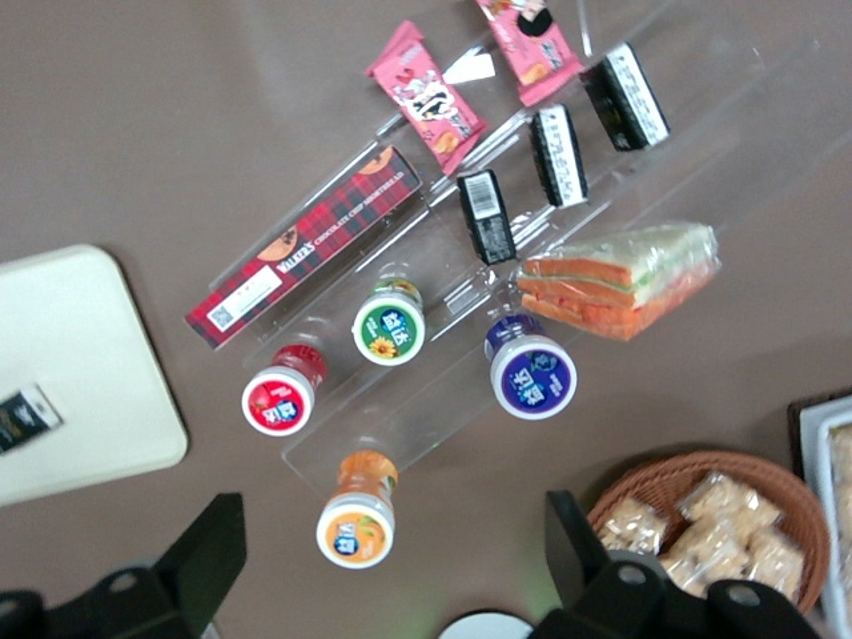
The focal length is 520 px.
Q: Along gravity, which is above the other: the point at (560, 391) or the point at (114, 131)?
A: The point at (560, 391).
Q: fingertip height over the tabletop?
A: 0.410 m.
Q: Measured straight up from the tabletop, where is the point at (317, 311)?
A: 0.021 m.
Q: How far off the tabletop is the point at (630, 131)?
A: 0.136 m.
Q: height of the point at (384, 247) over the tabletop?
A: 0.017 m.
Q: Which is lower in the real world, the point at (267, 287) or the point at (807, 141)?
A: The point at (807, 141).
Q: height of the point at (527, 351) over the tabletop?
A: 0.231 m.
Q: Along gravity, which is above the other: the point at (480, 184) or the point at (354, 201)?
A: The point at (480, 184).
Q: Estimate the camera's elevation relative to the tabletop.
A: 0.546 m.
